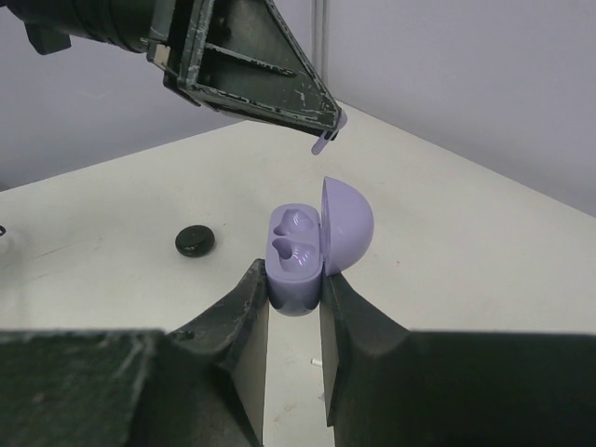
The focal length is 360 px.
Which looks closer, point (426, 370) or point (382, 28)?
point (426, 370)

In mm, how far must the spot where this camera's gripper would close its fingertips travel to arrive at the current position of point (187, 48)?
126

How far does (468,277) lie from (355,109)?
0.512 m

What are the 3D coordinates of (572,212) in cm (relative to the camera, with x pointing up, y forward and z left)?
(1.9, 51.5, -39.2)

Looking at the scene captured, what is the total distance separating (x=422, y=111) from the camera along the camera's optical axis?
70.3cm

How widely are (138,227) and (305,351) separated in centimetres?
29.8

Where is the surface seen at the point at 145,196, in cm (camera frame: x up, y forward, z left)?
(4.6, 55.8, 23.8)

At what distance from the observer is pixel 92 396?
0.030 metres

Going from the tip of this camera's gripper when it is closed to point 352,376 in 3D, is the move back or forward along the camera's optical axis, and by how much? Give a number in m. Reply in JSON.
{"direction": "back", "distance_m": 0.082}

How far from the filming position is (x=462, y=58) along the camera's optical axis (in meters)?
0.598

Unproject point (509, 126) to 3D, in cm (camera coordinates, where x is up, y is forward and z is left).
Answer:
(16.1, 57.7, -33.8)

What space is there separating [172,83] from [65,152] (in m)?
0.615

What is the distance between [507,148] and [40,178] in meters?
0.836

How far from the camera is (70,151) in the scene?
0.681m

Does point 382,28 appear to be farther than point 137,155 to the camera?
Yes

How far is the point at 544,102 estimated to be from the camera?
1.720 feet

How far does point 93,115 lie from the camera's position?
672mm

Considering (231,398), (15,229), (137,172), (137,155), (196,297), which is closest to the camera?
(231,398)

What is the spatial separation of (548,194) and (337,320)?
2.027ft

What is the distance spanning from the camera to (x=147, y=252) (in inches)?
18.15

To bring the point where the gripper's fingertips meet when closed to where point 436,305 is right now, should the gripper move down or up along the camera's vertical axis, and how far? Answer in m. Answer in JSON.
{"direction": "down", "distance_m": 0.069}

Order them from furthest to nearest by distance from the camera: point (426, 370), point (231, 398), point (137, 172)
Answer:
point (137, 172) > point (231, 398) > point (426, 370)

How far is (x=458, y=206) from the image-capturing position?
1.739 ft

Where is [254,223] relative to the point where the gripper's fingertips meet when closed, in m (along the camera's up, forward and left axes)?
(0.022, 0.355, 0.061)

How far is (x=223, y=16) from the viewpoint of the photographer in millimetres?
191

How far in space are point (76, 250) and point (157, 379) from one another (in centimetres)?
50.6

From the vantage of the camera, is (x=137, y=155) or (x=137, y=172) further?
(x=137, y=155)
